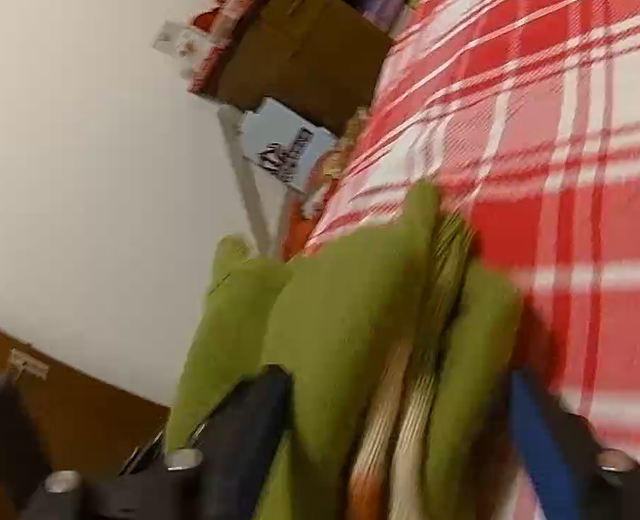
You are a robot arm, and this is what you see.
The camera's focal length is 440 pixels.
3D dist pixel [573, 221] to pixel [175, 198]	1.7 m.
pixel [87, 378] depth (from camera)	1.4 m.
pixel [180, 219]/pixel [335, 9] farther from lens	Pixel [180, 219].
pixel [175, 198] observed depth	1.7 m.
